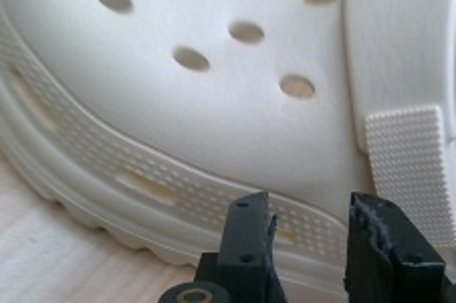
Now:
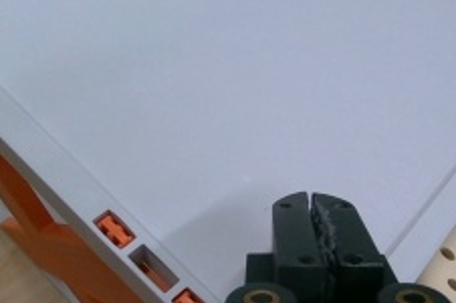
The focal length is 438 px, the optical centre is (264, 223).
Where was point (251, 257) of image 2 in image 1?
on the gripper
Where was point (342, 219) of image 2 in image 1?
on the gripper
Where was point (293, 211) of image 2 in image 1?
on the gripper
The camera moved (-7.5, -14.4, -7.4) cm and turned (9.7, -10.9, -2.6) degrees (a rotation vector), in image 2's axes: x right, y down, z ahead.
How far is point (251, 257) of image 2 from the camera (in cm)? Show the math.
In image 1: it moves with the camera, so can't triangulate
Estimated depth ≈ 9.3 cm
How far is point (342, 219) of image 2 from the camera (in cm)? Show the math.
In image 1: it moves with the camera, so can't triangulate
Estimated depth ≈ 9.2 cm
